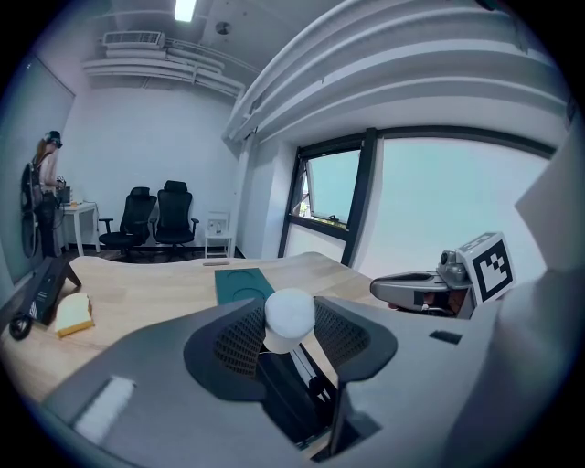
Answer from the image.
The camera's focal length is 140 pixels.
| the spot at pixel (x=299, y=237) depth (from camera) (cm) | 165.1 |
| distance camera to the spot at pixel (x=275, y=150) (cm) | 152.7 |
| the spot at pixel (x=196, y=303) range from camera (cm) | 32.0 |
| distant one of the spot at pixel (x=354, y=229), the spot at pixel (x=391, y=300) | spot at pixel (x=354, y=229) |
